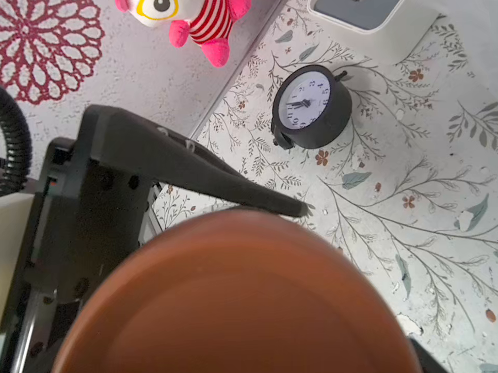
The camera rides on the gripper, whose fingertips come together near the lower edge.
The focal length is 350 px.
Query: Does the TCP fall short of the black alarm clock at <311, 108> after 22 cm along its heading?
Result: Yes.
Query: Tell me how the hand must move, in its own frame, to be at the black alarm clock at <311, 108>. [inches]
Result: Right: 3.3 in; down: 1.5 in; forward: 12.7 in.
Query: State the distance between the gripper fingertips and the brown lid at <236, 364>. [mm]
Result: 29 mm.
